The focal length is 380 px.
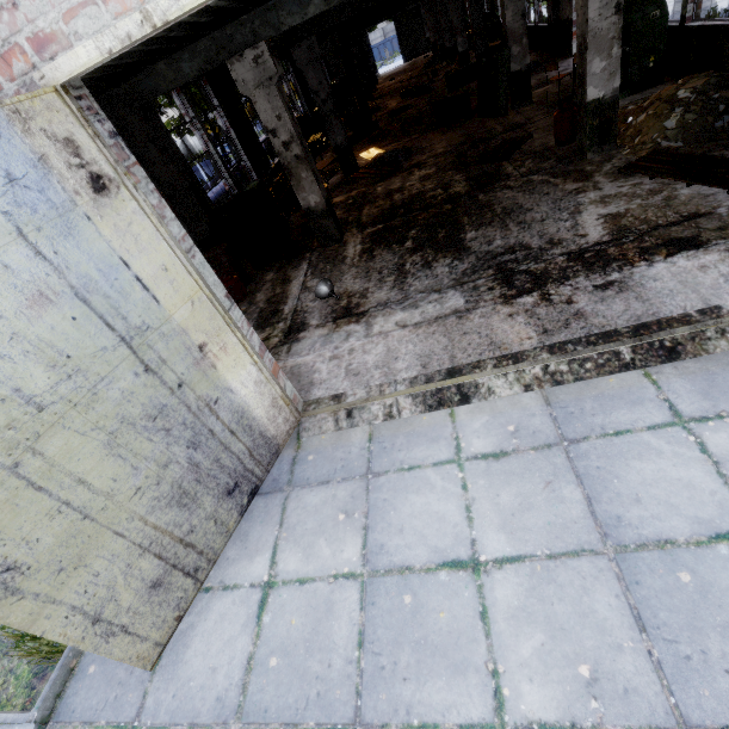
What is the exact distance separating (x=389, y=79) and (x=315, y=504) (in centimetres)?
3969

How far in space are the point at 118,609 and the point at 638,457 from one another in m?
4.56

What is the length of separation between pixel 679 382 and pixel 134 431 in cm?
503

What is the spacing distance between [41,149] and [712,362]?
5943mm

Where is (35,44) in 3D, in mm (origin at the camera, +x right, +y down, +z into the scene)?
(-2268, -2205, 2638)

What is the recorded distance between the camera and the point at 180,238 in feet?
12.1

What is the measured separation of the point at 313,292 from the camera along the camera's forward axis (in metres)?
7.77

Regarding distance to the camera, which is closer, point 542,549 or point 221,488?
point 542,549

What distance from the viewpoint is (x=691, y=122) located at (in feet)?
22.1

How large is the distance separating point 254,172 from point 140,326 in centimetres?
1192

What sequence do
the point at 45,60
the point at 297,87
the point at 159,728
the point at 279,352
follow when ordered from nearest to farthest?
the point at 45,60 < the point at 159,728 < the point at 279,352 < the point at 297,87

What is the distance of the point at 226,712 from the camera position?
3.07 meters

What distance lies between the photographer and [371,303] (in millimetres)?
6635

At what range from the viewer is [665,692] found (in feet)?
7.54

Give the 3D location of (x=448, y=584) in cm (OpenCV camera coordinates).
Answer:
(69, 180, 315)

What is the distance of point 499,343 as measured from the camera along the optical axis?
4.81 m

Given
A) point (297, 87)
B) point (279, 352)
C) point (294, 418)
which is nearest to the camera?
point (294, 418)

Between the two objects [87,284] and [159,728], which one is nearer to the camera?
[87,284]

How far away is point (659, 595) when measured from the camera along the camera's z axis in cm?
262

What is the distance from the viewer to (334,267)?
8.29 meters

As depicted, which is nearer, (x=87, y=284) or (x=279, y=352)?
(x=87, y=284)

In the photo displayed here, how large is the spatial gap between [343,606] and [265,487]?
1.75 meters

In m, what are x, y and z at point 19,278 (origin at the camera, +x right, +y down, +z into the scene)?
(-2.31, -0.58, 2.59)
